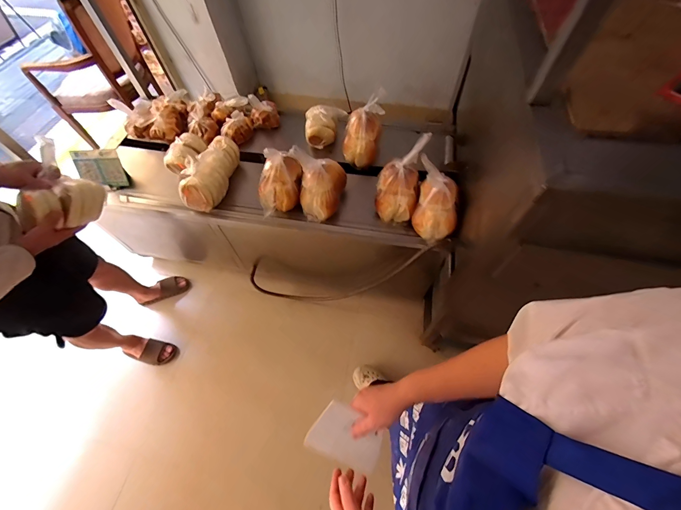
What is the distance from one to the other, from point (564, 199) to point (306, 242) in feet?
2.97

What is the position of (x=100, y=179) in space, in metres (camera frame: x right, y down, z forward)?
(-0.975, -0.306, 1.209)

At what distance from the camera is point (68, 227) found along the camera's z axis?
0.80 m

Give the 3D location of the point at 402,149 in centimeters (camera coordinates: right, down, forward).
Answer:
(28.9, -49.5, 139.1)

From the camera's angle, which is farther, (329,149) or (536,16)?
(329,149)

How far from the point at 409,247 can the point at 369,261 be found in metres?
0.20

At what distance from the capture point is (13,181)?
74.4cm

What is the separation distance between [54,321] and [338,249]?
0.94 m

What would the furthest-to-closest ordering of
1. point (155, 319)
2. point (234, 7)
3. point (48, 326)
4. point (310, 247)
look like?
point (234, 7) → point (155, 319) → point (310, 247) → point (48, 326)

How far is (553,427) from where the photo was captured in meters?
0.23

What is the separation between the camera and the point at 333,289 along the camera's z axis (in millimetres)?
1419

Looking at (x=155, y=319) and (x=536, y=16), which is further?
(x=155, y=319)

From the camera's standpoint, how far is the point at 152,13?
1.64m

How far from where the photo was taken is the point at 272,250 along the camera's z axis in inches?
51.51

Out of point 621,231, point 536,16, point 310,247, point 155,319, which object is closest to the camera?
point 621,231

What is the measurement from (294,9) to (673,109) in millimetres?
1892

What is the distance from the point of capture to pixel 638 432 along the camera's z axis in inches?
7.60

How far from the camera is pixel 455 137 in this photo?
1194 mm

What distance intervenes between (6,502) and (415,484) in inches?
85.35

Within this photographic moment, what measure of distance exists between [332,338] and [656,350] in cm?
134.8

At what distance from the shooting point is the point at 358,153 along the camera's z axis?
116.0 cm

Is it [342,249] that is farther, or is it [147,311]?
[147,311]

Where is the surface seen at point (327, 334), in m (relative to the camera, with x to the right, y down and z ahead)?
(-0.064, 0.396, 1.480)
